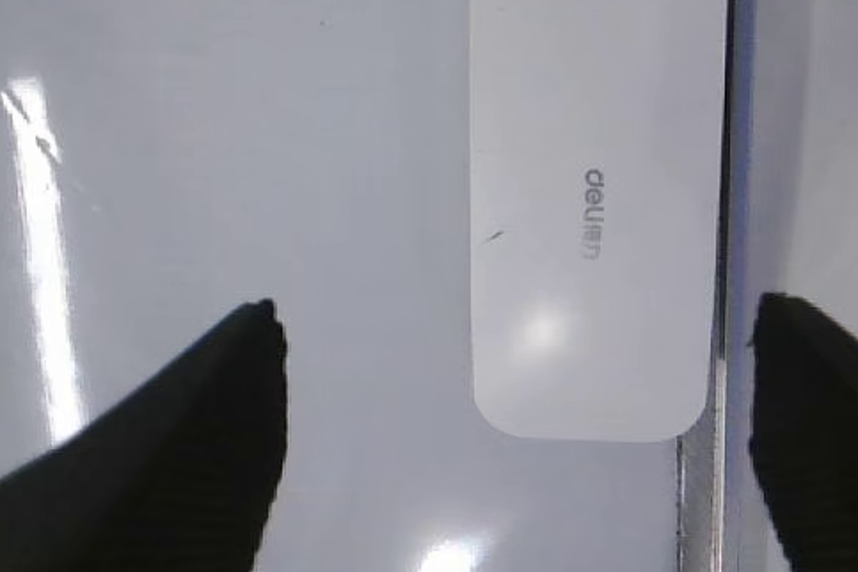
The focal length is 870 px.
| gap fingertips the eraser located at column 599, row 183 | 3.7 in |
